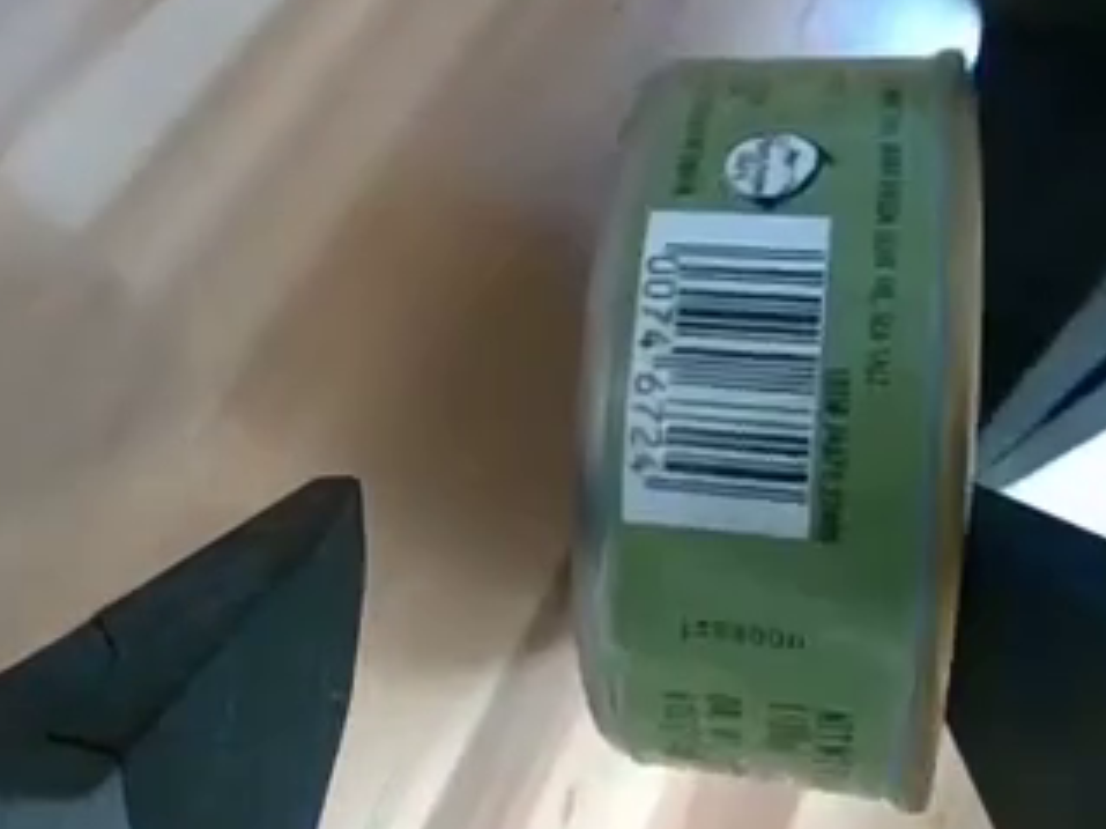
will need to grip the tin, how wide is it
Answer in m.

0.031 m

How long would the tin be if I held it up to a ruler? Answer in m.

0.065 m

